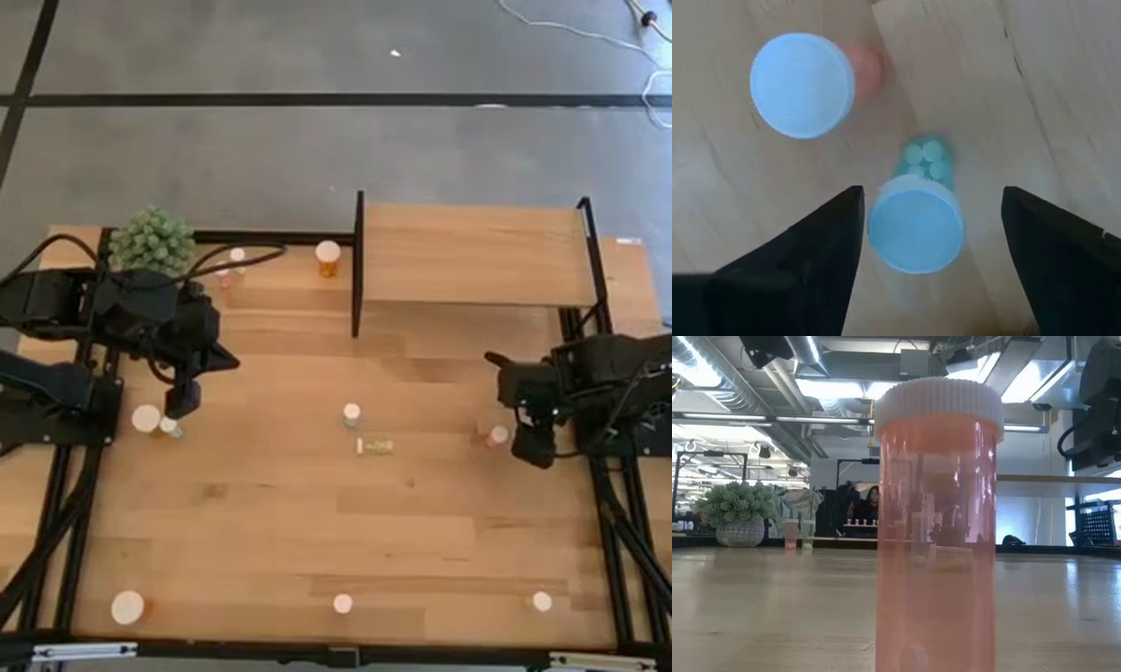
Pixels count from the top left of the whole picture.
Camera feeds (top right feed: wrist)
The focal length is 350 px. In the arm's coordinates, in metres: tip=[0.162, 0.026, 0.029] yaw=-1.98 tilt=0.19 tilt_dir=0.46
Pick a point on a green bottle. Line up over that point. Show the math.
Green bottle: at (917, 219)
Where the gripper would land: (936, 203)
Offset right in the picture ≈ -0.004 m
Offset up in the picture ≈ 0.004 m
Picture right, in the arm's axes = (cos(yaw), sin(yaw)) = (cos(-1.98), sin(-1.98)) = (-0.398, -0.917)
Picture up, in the arm's axes = (-sin(yaw), cos(yaw)) = (0.917, -0.398)
Move = offset right × picture right + offset up × picture up = -0.004 × (-0.398, -0.917) + 0.004 × (0.917, -0.398) = (0.005, 0.002) m
New position = tip + move = (0.162, 0.026) + (0.005, 0.002) = (0.167, 0.028) m
Distance to move = √(0.005² + 0.002²) = 0.005 m
Lined up to begin with (within 0.02 m)? 0.005 < 0.02, so yes
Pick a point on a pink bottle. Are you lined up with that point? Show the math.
Pink bottle: at (805, 83)
Where the gripper would land: (936, 203)
Offset right in the picture ≈ -0.032 m
Offset up in the picture ≈ 0.038 m
Picture right, in the arm's axes = (cos(yaw), sin(yaw)) = (cos(-1.98), sin(-1.98)) = (-0.398, -0.917)
Picture up, in the arm's axes = (-sin(yaw), cos(yaw)) = (0.917, -0.398)
Move = offset right × picture right + offset up × picture up = -0.032 × (-0.398, -0.917) + 0.038 × (0.917, -0.398) = (0.048, 0.014) m
New position = tip + move = (0.162, 0.026) + (0.048, 0.014) = (0.210, 0.040) m
Distance to move = √(0.048² + 0.014²) = 0.050 m
Lined up (within 0.02 m)? 0.050 ≥ 0.02, so no
